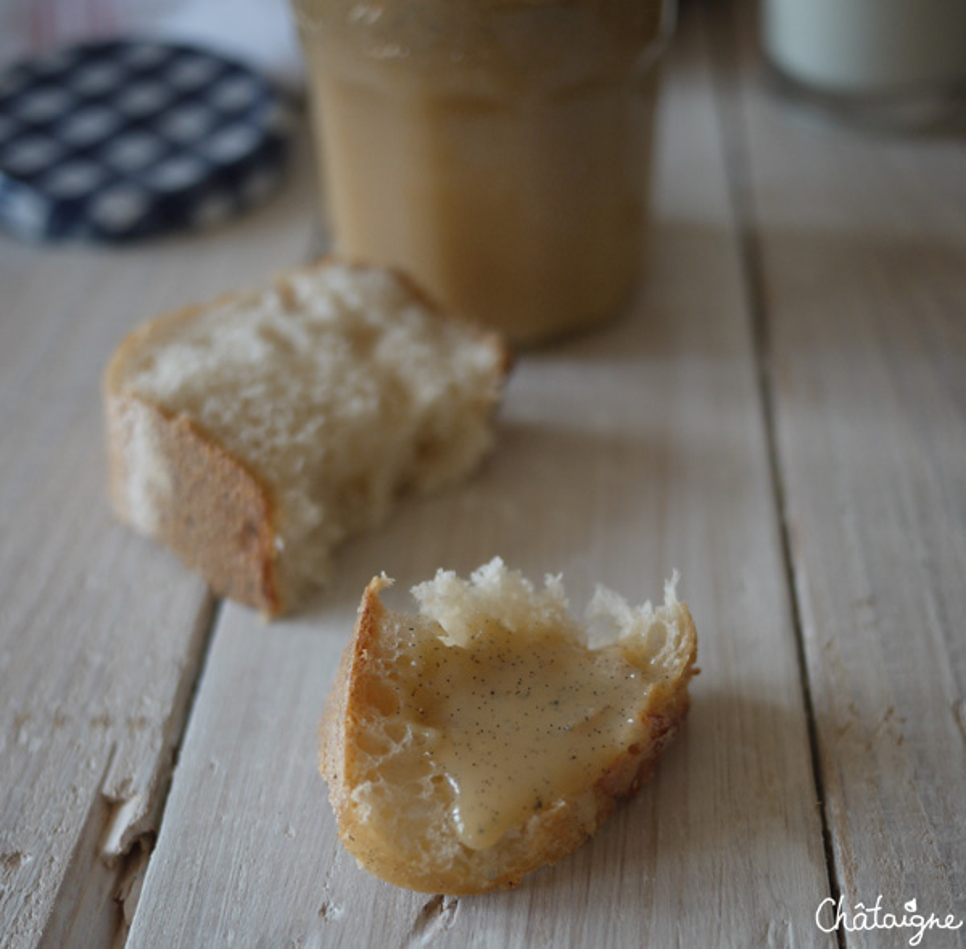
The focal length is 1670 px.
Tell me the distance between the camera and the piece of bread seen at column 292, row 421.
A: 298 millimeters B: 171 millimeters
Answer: A
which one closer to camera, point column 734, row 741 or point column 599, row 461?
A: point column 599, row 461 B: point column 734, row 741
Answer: B
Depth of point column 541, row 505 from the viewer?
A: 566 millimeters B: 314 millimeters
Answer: B
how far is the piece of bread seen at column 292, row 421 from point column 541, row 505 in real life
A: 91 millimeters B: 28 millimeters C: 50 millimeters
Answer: C
